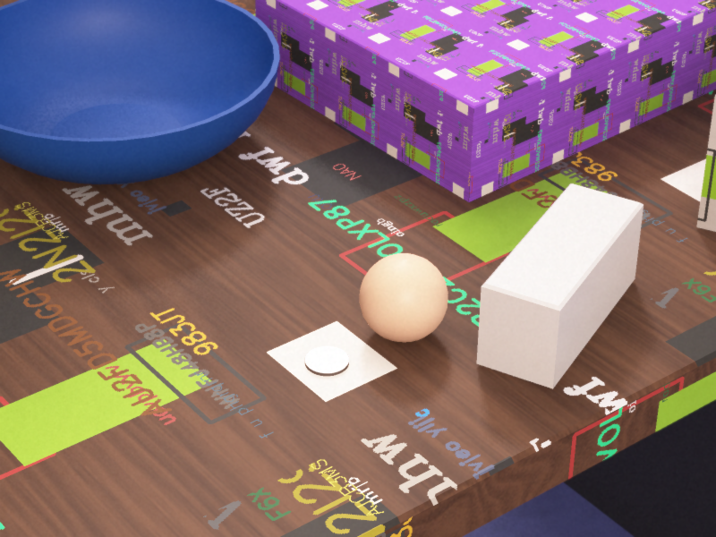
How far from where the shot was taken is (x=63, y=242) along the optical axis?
860 mm

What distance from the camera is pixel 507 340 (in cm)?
76.4

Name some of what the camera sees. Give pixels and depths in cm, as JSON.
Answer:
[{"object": "bowl", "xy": [128, 85], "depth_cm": 98.0}, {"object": "block", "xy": [558, 285], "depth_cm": 75.6}]

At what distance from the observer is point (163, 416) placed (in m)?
0.749

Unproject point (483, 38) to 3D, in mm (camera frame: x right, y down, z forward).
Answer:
(66, -121, 924)

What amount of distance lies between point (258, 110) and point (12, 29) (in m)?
0.165

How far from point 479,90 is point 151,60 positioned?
0.209 m

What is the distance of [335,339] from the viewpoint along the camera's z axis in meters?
0.796

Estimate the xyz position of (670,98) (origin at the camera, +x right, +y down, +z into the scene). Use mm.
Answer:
(172, -94, 970)

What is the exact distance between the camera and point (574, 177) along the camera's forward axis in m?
0.915

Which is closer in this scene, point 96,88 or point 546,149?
point 546,149

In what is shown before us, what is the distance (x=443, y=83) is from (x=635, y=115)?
0.130m

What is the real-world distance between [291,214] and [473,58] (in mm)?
125

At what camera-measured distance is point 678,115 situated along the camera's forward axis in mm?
971

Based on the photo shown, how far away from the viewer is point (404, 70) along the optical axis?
895mm

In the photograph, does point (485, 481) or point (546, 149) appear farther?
point (546, 149)

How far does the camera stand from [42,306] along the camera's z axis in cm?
81.5
